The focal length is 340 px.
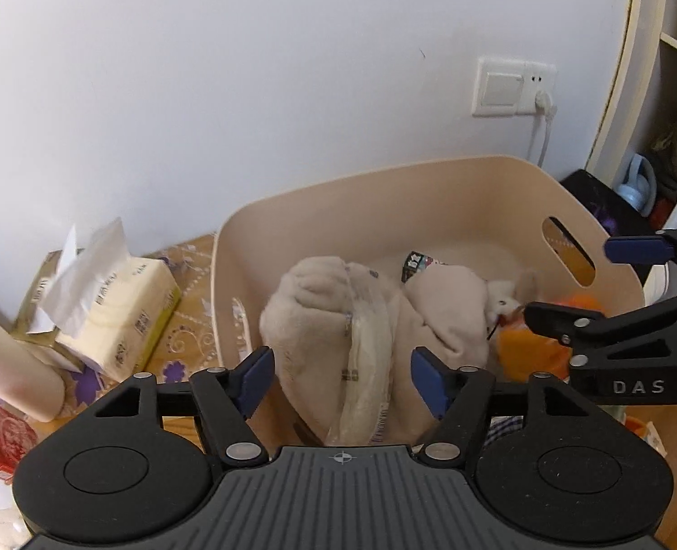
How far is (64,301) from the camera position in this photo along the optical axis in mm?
219

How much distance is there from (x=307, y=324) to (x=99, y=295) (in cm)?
21.2

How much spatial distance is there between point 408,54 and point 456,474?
396 millimetres

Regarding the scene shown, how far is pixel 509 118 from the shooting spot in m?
0.43

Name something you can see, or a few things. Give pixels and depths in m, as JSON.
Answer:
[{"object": "beige bin", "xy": [236, 248], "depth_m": 0.250}, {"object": "tissue pack", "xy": [119, 311], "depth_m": 0.256}, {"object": "plush toy", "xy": [345, 320], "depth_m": 0.209}, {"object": "counter", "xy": [186, 311], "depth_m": 0.334}]

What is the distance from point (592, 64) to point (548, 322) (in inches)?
22.79

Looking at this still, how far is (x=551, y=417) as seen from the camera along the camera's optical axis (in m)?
0.06

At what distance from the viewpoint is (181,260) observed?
381 millimetres

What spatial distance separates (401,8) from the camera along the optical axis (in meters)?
0.27

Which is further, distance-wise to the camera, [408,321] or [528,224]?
[528,224]

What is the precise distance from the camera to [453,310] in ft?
0.79

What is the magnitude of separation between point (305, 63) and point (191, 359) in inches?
12.42

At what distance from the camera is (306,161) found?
1.266 feet

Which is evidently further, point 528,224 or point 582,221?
point 528,224

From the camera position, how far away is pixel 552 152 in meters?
0.52

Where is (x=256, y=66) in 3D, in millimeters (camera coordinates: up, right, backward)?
(205, -81, -281)

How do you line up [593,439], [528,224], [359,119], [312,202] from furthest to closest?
1. [359,119]
2. [528,224]
3. [312,202]
4. [593,439]

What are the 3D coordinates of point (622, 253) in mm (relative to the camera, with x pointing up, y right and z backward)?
(14, 187, -164)
